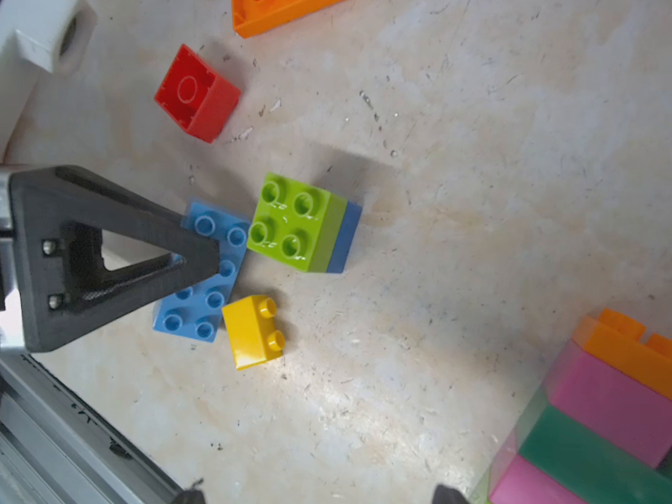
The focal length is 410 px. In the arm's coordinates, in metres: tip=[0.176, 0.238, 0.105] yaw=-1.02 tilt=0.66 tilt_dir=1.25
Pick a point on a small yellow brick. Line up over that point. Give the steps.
Small yellow brick: pixel (253, 330)
Where the gripper would land: (417, 395)
Gap right in the image ≈ -0.075 m
Gap up in the image ≈ 0.023 m
Image right, in the arm's axes = (cos(yaw), sin(yaw)) = (cos(-1.02), sin(-1.02)) = (0.523, -0.852)
Image up, in the arm's axes = (-sin(yaw), cos(yaw)) = (0.852, 0.523)
Move = gap right · image right + gap up · image up = -0.075 · (0.523, -0.852) + 0.023 · (0.852, 0.523) = (-0.020, 0.076) m
New position = tip + move = (0.176, 0.238) + (-0.020, 0.076) = (0.156, 0.314) m
Length of the move = √((-0.020)² + 0.076²) = 0.079 m
Lined up to begin with (within 0.02 m)? 0.079 ≥ 0.02, so no
